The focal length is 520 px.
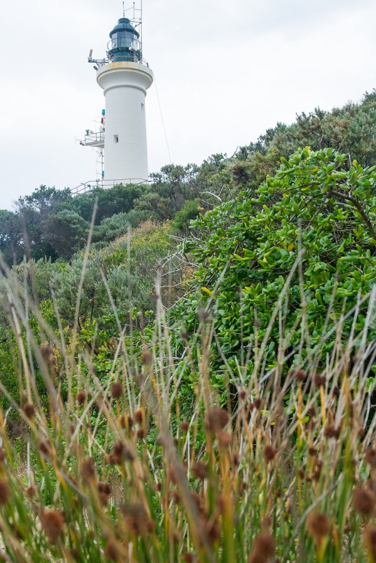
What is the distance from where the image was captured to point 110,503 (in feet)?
6.72

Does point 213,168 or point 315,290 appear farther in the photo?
point 213,168

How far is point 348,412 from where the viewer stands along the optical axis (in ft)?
3.66

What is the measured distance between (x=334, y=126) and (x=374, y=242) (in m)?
5.27

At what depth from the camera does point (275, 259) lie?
2.77 metres

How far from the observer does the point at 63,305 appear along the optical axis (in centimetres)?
718

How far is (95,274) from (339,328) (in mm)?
6063

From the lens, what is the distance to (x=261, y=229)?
2977 millimetres

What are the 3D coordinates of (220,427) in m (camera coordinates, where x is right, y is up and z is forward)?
(0.05, -0.22, 0.79)

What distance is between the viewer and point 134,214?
1590 cm

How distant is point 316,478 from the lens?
115 centimetres

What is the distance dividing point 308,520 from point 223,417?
246 mm

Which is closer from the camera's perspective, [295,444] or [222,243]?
[295,444]

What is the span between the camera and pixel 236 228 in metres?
3.03

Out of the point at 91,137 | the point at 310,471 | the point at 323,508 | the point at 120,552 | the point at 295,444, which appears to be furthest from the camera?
the point at 91,137

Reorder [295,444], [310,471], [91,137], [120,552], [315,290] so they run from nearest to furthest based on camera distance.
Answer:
[120,552], [310,471], [295,444], [315,290], [91,137]

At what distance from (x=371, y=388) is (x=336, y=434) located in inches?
19.9

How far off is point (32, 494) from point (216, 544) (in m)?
0.51

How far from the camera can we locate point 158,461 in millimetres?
2890

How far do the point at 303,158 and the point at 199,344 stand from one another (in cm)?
126

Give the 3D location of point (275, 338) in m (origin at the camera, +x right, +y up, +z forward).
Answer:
(0.43, -0.28, 2.54)

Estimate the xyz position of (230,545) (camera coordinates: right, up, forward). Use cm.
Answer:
(6, -35, 68)
